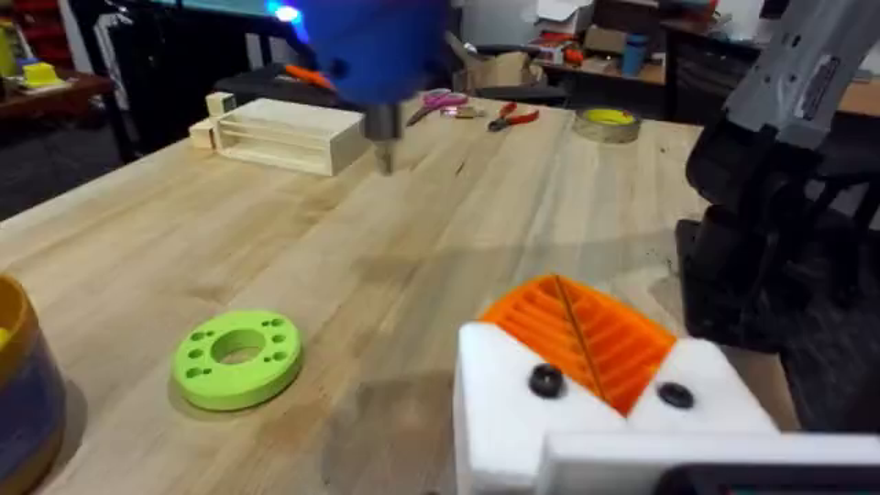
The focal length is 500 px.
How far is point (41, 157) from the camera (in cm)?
276.5
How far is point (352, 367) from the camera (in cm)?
37.8
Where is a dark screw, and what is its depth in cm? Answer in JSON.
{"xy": [545, 380], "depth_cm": 12.2}
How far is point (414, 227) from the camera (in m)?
0.554
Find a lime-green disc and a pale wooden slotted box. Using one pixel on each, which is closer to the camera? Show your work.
Lime-green disc: pixel (224, 385), depth ≈ 33.5 cm
Pale wooden slotted box: pixel (285, 135), depth ≈ 67.0 cm
Depths: 33.5 < 67.0
Closer: lime-green disc
